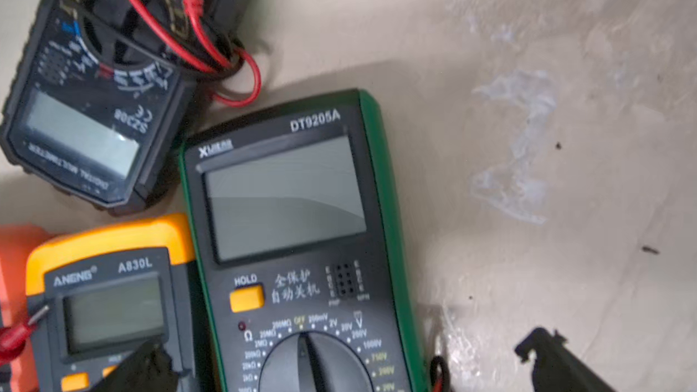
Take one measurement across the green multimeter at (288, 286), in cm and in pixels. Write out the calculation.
Real size ≈ 7.8 cm
Endpoints: (207, 301), (404, 265)
Size in pixels = √((404 - 207)² + (301 - 265)²) = 200 px
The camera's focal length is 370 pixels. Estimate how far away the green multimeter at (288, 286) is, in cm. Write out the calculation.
Depth = focal length · real size / size in pixels = 370 · 7.8 / 200 = 14.4 cm
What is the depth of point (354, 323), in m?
0.136
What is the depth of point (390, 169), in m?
0.145
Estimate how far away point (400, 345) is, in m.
0.133
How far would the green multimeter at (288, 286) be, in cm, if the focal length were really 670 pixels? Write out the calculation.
Depth = focal length · real size / size in pixels = 670 · 7.8 / 200 = 26.1 cm
